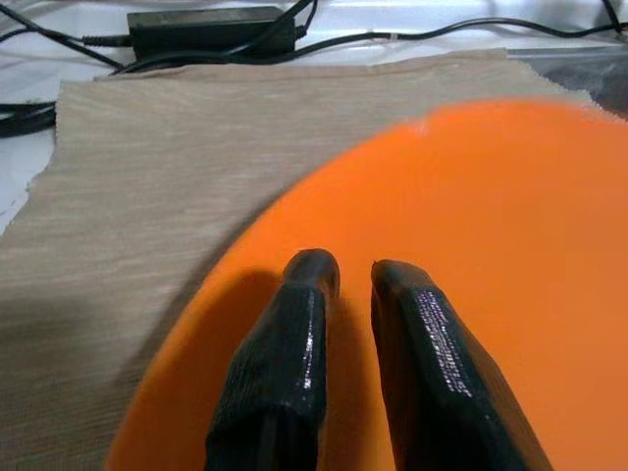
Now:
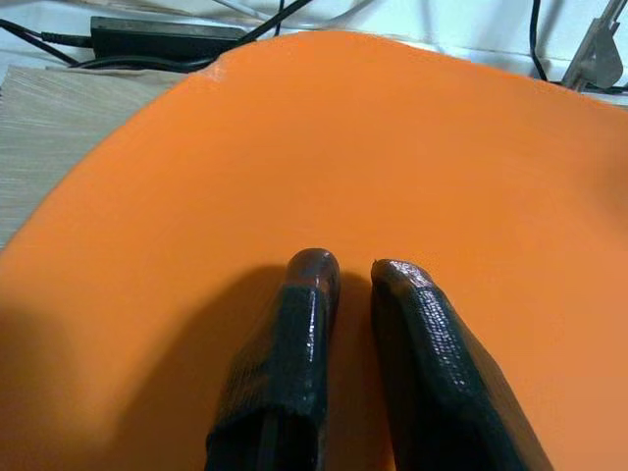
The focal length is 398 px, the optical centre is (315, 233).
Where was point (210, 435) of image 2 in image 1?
on the gripper
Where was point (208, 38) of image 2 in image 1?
[244, 23]
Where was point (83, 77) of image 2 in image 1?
[129, 83]
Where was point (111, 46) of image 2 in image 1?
[150, 44]
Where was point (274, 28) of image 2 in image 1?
[311, 3]
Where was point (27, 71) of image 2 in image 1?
[77, 83]
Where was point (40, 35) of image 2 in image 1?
[81, 40]
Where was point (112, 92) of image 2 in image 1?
[158, 96]
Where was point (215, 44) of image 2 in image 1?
[252, 28]
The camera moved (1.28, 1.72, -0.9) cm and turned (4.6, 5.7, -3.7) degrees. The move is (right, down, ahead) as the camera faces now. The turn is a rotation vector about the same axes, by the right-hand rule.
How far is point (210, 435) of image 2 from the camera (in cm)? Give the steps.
Match in image 1: it moves with the camera, so can't triangulate
Estimated depth ≈ 5.8 cm
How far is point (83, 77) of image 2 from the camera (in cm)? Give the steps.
Match in image 1: (129, 83)
Lens distortion: small
Corrected for the turn = (129, 83) rotated by (-4.6, -5.7, 3.7) degrees = (94, 99)
Parallax in y = 99 − 77 = 22 px
Pixels from centre = 99 − 233 = -134 px
Depth = (focal length × move down − pixels from centre × move ahead) / parallax = (398 × 1.72 − (-134) × (-0.9)) / 22 = (684.56 − 120.6) / 22 = 563.96 / 22 = 25.6 cm
